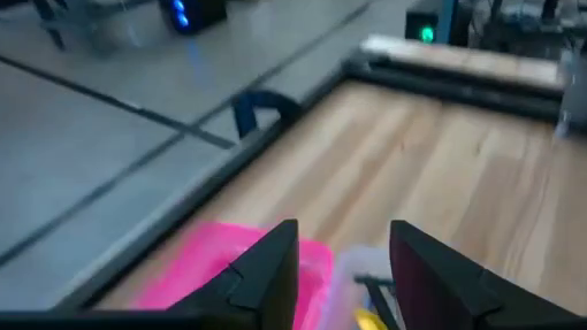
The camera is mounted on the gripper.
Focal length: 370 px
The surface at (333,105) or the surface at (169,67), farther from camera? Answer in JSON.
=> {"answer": "surface at (169,67)"}
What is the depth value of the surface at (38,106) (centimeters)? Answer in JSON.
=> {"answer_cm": 255.9}
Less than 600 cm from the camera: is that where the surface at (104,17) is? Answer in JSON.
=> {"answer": true}
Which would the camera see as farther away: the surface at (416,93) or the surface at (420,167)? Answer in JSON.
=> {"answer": "surface at (416,93)"}
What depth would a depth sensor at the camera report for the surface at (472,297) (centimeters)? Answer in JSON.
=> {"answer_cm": 6.1}
